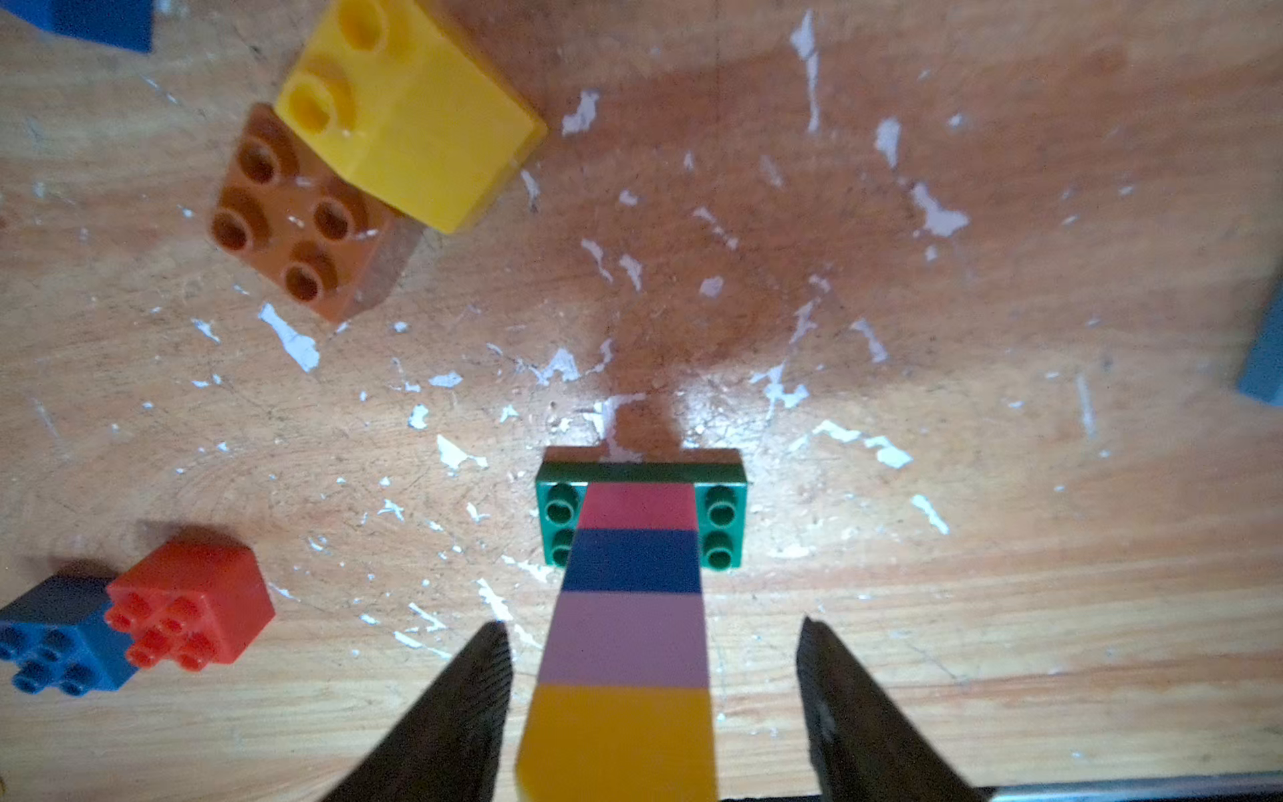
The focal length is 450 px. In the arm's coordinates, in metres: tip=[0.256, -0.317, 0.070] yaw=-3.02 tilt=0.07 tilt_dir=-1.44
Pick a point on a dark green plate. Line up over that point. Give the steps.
Dark green plate: at (722, 527)
Where the gripper would land: (648, 642)
Offset right in the picture ≈ 0.022 m
Offset up in the picture ≈ -0.007 m (measured in the arm's xy plane; from this camera angle, the point appears above the landing spot)
Picture right, in the arm's axes = (cos(yaw), sin(yaw)) = (cos(-3.02), sin(-3.02)) = (-0.993, -0.121)
Picture up, in the arm's axes = (-sin(yaw), cos(yaw)) = (0.121, -0.993)
Move = offset right · picture right + offset up · picture up = 0.022 · (-0.993, -0.121) + (-0.007) · (0.121, -0.993) = (-0.023, 0.004) m
New position = tip + move = (0.256, -0.317) + (-0.023, 0.004) = (0.233, -0.313) m
Length of the move = √((-0.023)² + 0.004²) = 0.023 m
Lined up before the move (within 0.02 m)? 0.023 ≥ 0.02, so no
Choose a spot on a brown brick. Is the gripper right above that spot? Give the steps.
Brown brick: at (299, 216)
Where the gripper would land: (648, 642)
Offset right in the picture ≈ -0.075 m
Offset up in the picture ≈ 0.079 m
Picture right, in the arm's axes = (cos(yaw), sin(yaw)) = (cos(-3.02), sin(-3.02)) = (-0.993, -0.121)
Picture up, in the arm's axes = (-sin(yaw), cos(yaw)) = (0.121, -0.993)
Move = offset right · picture right + offset up · picture up = -0.075 · (-0.993, -0.121) + 0.079 · (0.121, -0.993) = (0.084, -0.069) m
New position = tip + move = (0.256, -0.317) + (0.084, -0.069) = (0.340, -0.386) m
Length of the move = √(0.084² + (-0.069)²) = 0.109 m
Lined up (within 0.02 m)? 0.109 ≥ 0.02, so no
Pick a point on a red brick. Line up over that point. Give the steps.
Red brick: at (188, 604)
Where the gripper would land: (648, 642)
Offset right in the picture ≈ -0.149 m
Offset up in the picture ≈ -0.032 m (measured in the arm's xy plane; from this camera angle, the point appears above the landing spot)
Picture right, in the arm's axes = (cos(yaw), sin(yaw)) = (cos(-3.02), sin(-3.02)) = (-0.993, -0.121)
Picture up, in the arm's axes = (-sin(yaw), cos(yaw)) = (0.121, -0.993)
Move = offset right · picture right + offset up · picture up = -0.149 · (-0.993, -0.121) + (-0.032) · (0.121, -0.993) = (0.144, 0.050) m
New position = tip + move = (0.256, -0.317) + (0.144, 0.050) = (0.400, -0.267) m
Length of the move = √(0.144² + 0.050²) = 0.152 m
Lined up before the move (within 0.02 m)? 0.152 ≥ 0.02, so no
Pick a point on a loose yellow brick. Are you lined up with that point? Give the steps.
Loose yellow brick: at (409, 111)
Where the gripper would land: (648, 642)
Offset right in the picture ≈ -0.044 m
Offset up in the picture ≈ 0.096 m
Picture right, in the arm's axes = (cos(yaw), sin(yaw)) = (cos(-3.02), sin(-3.02)) = (-0.993, -0.121)
Picture up, in the arm's axes = (-sin(yaw), cos(yaw)) = (0.121, -0.993)
Move = offset right · picture right + offset up · picture up = -0.044 · (-0.993, -0.121) + 0.096 · (0.121, -0.993) = (0.055, -0.090) m
New position = tip + move = (0.256, -0.317) + (0.055, -0.090) = (0.311, -0.407) m
Length of the move = √(0.055² + (-0.090)²) = 0.105 m
Lined up (within 0.02 m)? 0.105 ≥ 0.02, so no
